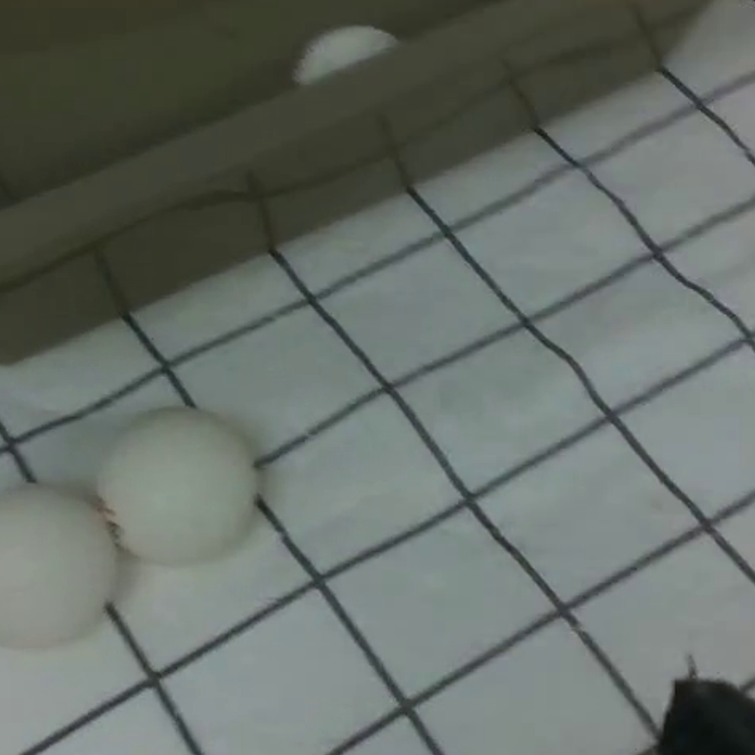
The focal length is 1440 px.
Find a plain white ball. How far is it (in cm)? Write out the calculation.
Location: (37, 553)
Edges: (35, 486), (35, 648)
Span in the image = 648 - 486 = 162 px
Real span ≈ 3.9 cm
Distance = focal length · real span / span in the image = 1440 · 3.9 / 162 = 34.7 cm
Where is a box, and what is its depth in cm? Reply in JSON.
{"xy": [8, 10], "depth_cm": 47.7}
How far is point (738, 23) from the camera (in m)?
0.482
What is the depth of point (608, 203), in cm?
43.8
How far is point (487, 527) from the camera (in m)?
0.377
